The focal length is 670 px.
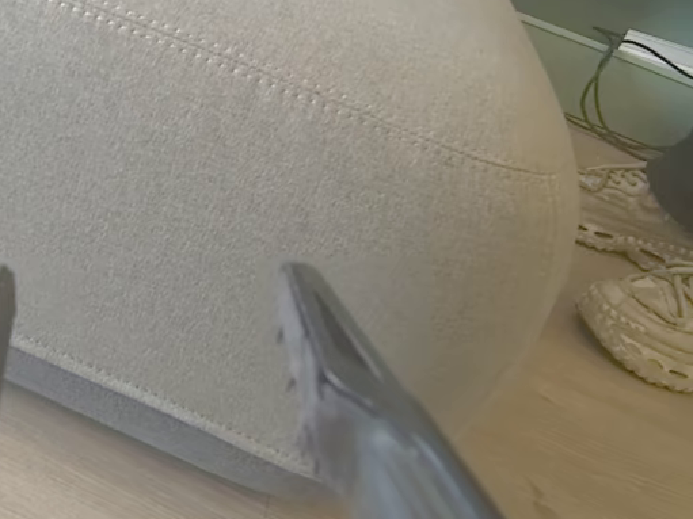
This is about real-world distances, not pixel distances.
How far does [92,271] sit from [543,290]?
0.247 m

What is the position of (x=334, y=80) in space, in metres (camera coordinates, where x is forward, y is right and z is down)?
(0.334, -0.006, -0.089)

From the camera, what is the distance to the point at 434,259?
358mm

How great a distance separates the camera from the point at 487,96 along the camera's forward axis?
1.207 feet

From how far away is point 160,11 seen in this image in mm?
317

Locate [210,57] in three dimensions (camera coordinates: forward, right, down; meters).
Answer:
(0.319, -0.066, -0.101)

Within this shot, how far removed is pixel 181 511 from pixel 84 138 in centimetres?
31.5

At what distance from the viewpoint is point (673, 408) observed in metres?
0.931

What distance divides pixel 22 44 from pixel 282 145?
144 mm

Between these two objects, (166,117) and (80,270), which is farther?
(80,270)

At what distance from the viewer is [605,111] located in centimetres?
198.5

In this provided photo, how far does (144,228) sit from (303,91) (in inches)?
4.39

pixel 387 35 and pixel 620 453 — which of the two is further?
pixel 620 453

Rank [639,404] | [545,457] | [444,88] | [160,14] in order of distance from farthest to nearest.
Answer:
[639,404], [545,457], [444,88], [160,14]

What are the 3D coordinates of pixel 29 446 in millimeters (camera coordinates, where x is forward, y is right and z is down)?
(480, -241, 148)

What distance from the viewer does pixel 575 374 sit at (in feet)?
2.929

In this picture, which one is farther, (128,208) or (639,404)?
(639,404)

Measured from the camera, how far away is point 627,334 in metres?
0.947

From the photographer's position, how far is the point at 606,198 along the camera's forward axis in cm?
131.0

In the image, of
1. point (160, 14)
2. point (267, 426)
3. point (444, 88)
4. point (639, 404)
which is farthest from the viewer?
point (639, 404)

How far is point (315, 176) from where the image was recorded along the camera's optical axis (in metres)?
0.336

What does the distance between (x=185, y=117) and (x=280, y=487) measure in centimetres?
27.8
